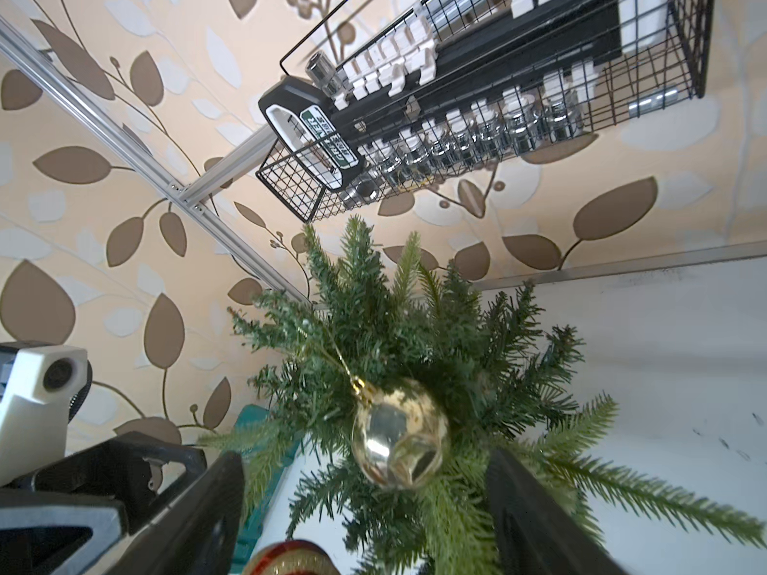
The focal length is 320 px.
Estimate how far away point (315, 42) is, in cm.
41.6
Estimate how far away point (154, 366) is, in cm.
71.0
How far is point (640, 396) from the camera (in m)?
0.38
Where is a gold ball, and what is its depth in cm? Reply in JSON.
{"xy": [398, 434], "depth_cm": 16.9}
